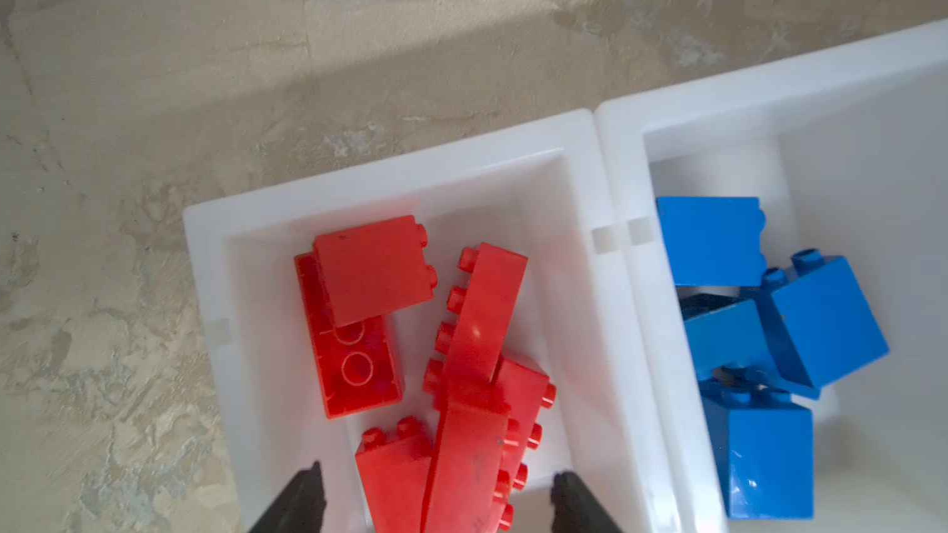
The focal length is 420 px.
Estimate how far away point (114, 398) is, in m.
0.199
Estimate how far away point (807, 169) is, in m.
0.176
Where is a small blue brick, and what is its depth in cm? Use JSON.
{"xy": [712, 229], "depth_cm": 15.7}
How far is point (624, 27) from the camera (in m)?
0.191
